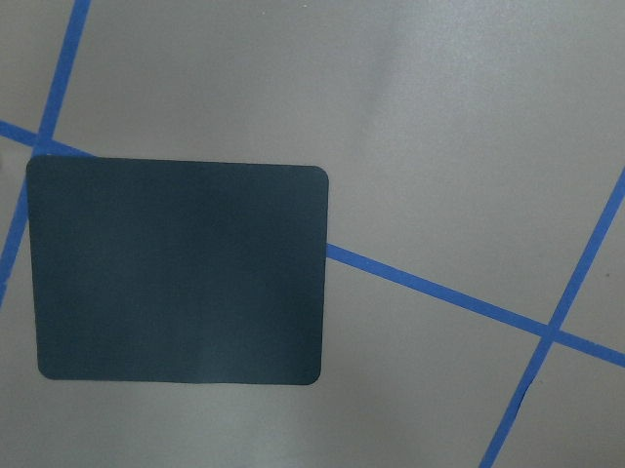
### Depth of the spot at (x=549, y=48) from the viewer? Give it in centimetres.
Estimated at 31.1 centimetres.

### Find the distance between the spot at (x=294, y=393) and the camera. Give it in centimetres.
The spot at (x=294, y=393) sits about 34.5 centimetres away.

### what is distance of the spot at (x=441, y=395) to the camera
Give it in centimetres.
The spot at (x=441, y=395) sits about 34.9 centimetres away.

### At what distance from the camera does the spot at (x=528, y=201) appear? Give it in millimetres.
Around 328 millimetres.

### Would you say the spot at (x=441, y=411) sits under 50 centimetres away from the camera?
yes

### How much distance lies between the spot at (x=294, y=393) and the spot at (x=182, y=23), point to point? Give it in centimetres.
Just about 27.6 centimetres.

